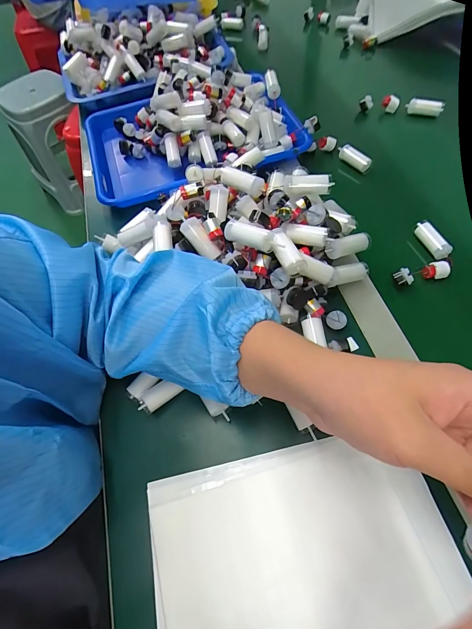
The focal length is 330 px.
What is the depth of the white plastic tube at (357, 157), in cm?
50.1
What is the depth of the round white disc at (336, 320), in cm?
35.5
